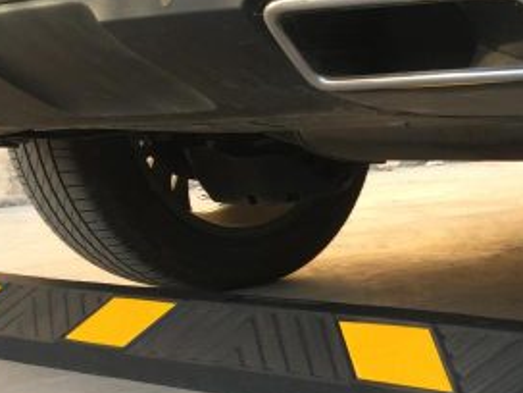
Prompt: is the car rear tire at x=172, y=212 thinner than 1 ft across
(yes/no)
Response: Yes

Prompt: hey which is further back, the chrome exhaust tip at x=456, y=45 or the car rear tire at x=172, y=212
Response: The farther one is the car rear tire.

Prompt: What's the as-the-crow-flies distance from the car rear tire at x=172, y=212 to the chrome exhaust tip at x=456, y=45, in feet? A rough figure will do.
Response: Looks like 3 ft.

